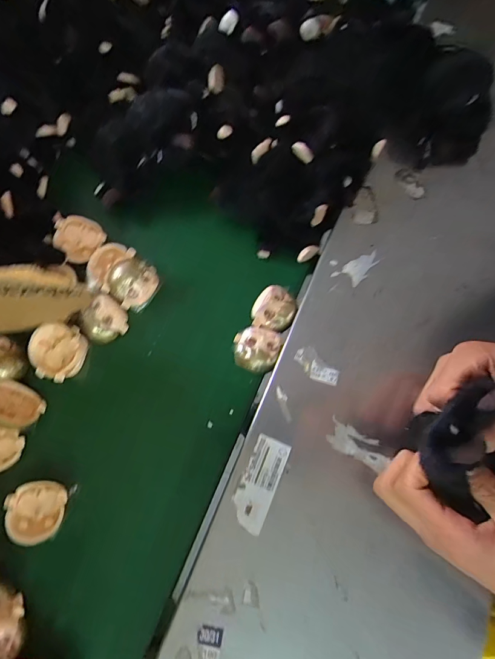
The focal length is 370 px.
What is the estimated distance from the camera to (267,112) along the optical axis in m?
0.398

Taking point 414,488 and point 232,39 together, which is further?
point 232,39

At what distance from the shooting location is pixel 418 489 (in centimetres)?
25.8

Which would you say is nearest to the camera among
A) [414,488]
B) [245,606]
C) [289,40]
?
[414,488]

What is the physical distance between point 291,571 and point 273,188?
1.199 feet

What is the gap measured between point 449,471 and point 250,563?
0.586ft

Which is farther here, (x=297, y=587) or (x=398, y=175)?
(x=398, y=175)

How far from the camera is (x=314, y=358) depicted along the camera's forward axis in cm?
36.0

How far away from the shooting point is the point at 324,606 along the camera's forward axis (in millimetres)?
298

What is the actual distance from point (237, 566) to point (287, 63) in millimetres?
476

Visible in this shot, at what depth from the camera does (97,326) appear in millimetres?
372

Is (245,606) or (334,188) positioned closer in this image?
(245,606)

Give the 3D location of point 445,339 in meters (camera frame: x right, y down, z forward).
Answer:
(0.207, 0.010, 0.383)

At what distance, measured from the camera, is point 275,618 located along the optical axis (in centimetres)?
29.8

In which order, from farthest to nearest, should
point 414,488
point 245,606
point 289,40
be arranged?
point 289,40 > point 245,606 > point 414,488

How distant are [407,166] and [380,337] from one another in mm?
206

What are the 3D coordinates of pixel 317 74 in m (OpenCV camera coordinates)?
(0.073, -0.265, 0.379)

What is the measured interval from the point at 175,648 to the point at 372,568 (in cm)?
17.2

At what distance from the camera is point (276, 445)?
33.4 centimetres

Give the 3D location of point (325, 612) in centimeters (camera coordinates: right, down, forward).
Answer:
(6.3, 22.9, 29.7)

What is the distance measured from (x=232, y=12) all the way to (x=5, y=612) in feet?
1.919

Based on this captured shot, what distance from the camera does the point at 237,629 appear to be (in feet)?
0.963

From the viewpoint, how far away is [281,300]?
0.390 meters
